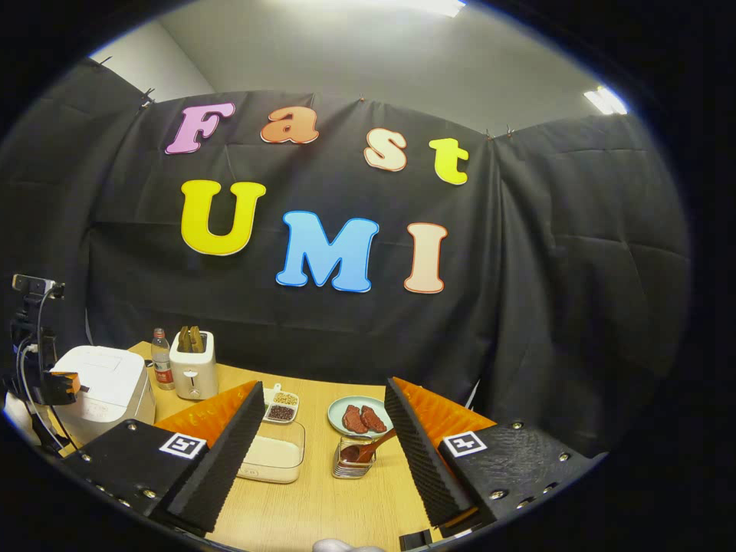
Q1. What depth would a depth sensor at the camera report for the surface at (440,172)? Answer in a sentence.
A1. The image puts the surface at (440,172) at a depth of 95.7 centimeters.

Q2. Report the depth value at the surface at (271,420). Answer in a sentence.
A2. The camera sees the surface at (271,420) at a depth of 48.5 centimeters.

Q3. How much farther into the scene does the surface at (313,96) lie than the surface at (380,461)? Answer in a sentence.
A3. Depth-wise, the surface at (313,96) exceeds the surface at (380,461) by 39.5 centimeters.

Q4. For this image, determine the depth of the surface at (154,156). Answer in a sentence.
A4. The z-distance from the camera to the surface at (154,156) is 59.4 centimeters.

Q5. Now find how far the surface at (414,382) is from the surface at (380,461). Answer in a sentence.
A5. In the real scene, the surface at (380,461) and the surface at (414,382) are separated by 53.5 centimeters, point to point.

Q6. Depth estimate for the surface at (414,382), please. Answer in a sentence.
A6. Measured from the camera, the surface at (414,382) is 92.2 centimeters away.

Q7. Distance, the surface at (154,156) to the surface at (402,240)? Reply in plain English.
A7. Straight-line distance, the surface at (154,156) to the surface at (402,240): 109.3 centimeters.

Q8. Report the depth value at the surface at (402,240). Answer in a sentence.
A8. Measured from the camera, the surface at (402,240) is 90.7 centimeters away.

